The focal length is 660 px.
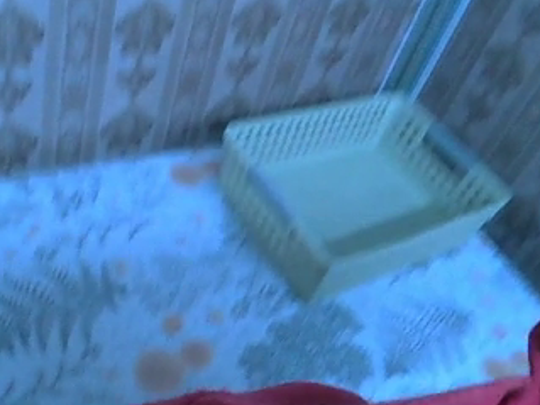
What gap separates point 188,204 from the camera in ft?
2.45

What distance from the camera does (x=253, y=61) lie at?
80.9 centimetres

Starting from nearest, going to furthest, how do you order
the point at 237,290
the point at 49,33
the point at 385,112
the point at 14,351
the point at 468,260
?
the point at 14,351 → the point at 49,33 → the point at 237,290 → the point at 468,260 → the point at 385,112

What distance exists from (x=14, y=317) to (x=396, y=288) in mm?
411

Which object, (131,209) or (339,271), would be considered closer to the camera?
(339,271)

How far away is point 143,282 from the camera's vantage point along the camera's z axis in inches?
25.68

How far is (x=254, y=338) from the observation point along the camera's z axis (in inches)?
25.43

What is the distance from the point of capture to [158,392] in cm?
57.3

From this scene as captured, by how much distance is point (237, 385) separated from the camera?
603mm

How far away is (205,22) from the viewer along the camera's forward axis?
0.72m

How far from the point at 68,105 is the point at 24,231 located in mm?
145

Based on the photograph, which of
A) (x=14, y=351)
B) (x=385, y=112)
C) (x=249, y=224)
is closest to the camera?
(x=14, y=351)

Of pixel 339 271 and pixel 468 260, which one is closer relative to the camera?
pixel 339 271

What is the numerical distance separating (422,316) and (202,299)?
24.8cm

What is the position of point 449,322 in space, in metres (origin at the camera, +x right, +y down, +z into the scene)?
(0.197, 0.133, 0.738)

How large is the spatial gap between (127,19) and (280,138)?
230 millimetres

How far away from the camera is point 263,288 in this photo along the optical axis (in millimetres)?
694

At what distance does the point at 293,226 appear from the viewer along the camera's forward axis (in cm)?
65.8

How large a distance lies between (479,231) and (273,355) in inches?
14.75

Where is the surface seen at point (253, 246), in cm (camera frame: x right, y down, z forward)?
(-2.0, 4.9, 73.1)

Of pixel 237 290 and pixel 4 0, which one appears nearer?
pixel 4 0

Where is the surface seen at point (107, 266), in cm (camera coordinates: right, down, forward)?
(-16.4, 6.5, 65.3)

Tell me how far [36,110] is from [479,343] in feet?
1.77
